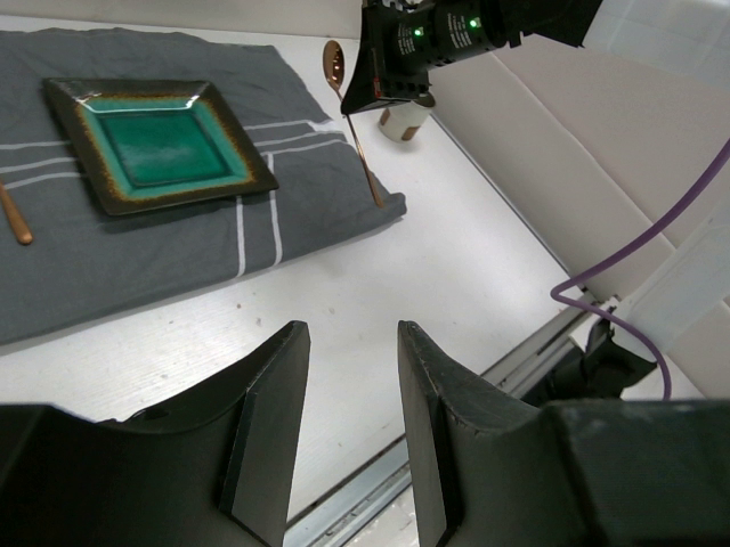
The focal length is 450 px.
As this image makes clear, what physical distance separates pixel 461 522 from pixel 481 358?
1.803 ft

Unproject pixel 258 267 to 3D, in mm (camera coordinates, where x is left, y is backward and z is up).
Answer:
(124, -505, 14)

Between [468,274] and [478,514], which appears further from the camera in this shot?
[468,274]

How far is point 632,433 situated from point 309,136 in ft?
2.255

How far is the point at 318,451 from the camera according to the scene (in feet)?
1.413

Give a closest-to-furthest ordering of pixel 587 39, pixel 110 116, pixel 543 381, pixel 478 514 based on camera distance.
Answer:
pixel 478 514, pixel 587 39, pixel 110 116, pixel 543 381

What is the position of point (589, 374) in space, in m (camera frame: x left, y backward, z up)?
(-0.265, -0.533, -0.114)

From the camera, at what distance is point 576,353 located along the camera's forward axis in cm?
68.2

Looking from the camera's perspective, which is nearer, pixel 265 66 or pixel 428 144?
pixel 265 66

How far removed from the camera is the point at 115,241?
45.1cm

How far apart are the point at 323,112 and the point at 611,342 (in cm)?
54.0

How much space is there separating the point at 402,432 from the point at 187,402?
1.422 ft

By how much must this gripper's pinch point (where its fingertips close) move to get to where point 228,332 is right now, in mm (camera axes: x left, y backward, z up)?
(137, -307, -37)

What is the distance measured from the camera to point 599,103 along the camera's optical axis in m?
0.733

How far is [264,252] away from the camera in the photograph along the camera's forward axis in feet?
1.692

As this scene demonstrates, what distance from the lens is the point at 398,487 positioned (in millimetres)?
447

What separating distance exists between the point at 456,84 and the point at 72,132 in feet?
2.302

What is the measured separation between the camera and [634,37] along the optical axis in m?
0.333

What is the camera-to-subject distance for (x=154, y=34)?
24.72 inches

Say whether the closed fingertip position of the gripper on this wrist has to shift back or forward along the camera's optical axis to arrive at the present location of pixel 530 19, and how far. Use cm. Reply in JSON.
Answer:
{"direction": "forward", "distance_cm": 19.5}

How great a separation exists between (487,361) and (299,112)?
1.538 ft

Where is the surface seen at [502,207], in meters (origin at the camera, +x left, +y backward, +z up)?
(-0.249, -0.828, 0.134)

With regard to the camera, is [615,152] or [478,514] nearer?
[478,514]

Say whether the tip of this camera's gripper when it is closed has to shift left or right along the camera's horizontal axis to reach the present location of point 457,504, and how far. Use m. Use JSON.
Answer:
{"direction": "right", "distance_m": 0.019}

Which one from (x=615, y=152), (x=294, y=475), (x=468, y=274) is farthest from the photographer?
(x=615, y=152)

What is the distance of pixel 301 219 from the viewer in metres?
0.576

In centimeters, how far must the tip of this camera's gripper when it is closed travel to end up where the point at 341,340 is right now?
36.7
